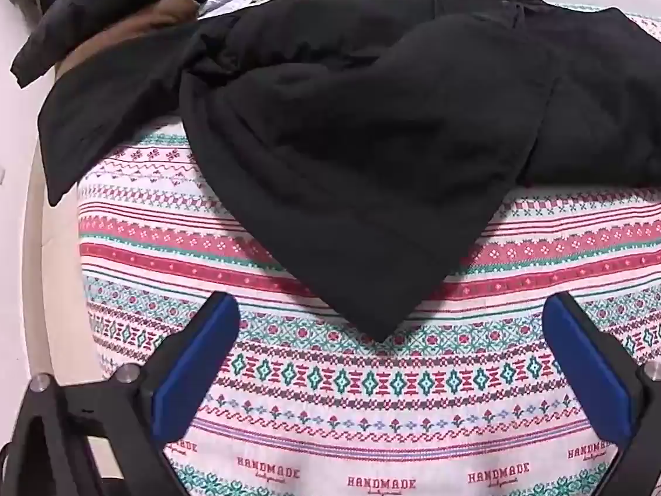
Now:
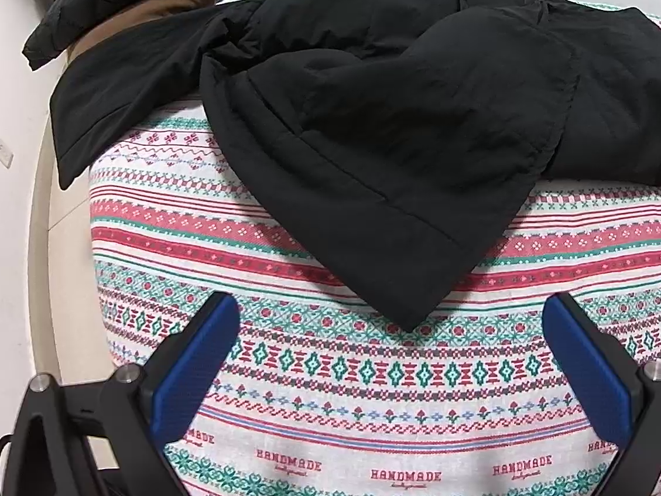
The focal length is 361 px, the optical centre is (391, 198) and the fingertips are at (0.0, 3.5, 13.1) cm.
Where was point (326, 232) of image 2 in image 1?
[299, 246]
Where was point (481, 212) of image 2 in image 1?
[456, 221]
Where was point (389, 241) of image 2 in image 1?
[359, 254]
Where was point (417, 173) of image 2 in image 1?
[390, 185]
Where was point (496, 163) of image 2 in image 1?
[472, 171]
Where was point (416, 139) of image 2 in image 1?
[389, 151]
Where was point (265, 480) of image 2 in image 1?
[246, 487]
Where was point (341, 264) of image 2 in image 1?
[314, 277]
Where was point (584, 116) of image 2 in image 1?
[562, 119]
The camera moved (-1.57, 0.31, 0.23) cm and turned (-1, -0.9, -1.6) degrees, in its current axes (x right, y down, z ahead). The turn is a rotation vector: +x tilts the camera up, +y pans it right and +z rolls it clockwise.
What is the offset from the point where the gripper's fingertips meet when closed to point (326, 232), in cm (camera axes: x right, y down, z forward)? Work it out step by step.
In image 1: (299, 246)
Lens distortion: too large to triangulate
Estimated depth ≈ 22.0 cm
Right of the camera = (x − centre x) × depth / focal length = (326 − 391) × 22.0 / 361 = -4.0 cm
Down from the camera = (y − centre y) × depth / focal length = (232 − 198) × 22.0 / 361 = 2.1 cm
From the fingertips = (right, down, depth) − fingertips = (-4.0, 2.1, 22.0) − (0.0, 3.5, 13.1) = (-4.0, -1.4, 8.9) cm
Is that point where the fingertips would close? no
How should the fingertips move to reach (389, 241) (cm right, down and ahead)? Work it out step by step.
In image 1: (359, 254)
Lens distortion: small
With the camera's turn undone = (359, 254) rotated by (1, 0.9, 1.6) degrees = (363, 247)
Parallax in x = 363 − 389 = -26 px
Pixels from centre = 363 − 391 = -28 px
Depth = (focal length × move right − pixels from centre × move ahead) / parallax = (361 × (-1.57) − (-28) × 0.23) / (-26) = (-566.77 − (-6.44)) / (-26) = -560.33 / (-26) = 21.6 cm
Right of the camera = (x − centre x) × depth / focal length = (389 − 391) × 21.6 / 361 = -0.1 cm
Down from the camera = (y − centre y) × depth / focal length = (241 − 198) × 21.6 / 361 = 2.6 cm
From the fingertips = (right, down, depth) − fingertips = (-0.1, 2.6, 21.6) − (0.0, 3.5, 13.1) = (-0.1, -0.9, 8.5) cm
Is that point where the fingertips would close? no
